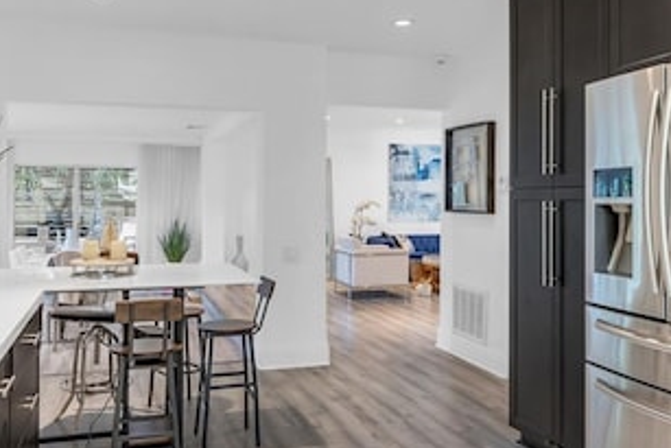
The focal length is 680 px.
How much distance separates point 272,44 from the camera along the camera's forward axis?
219 inches

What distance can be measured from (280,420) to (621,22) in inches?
119

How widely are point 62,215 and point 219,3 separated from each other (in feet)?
27.3

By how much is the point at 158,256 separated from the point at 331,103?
22.4ft

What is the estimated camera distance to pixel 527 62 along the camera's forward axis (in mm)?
3684

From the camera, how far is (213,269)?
4.14m

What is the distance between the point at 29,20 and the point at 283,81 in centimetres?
196

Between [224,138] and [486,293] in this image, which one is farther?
[224,138]

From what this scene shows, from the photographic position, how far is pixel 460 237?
611cm

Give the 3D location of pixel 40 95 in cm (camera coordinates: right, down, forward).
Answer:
(-218, -96, 501)

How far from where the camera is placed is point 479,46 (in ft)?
18.8

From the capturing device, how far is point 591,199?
2.99m

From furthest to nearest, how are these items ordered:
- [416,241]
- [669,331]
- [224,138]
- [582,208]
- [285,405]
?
1. [416,241]
2. [224,138]
3. [285,405]
4. [582,208]
5. [669,331]

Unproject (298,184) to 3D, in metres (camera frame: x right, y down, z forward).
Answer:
(-0.31, -0.34, 5.68)

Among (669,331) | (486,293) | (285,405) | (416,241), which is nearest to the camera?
(669,331)

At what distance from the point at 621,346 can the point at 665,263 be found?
441mm

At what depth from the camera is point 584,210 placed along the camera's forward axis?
127 inches

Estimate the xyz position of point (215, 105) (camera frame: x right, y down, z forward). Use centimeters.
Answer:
(-97, -96, 546)

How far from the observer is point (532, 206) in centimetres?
367

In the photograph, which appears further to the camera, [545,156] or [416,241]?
[416,241]

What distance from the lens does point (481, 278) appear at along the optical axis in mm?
5753

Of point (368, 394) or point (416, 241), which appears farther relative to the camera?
point (416, 241)

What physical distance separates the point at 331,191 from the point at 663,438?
8.93 metres
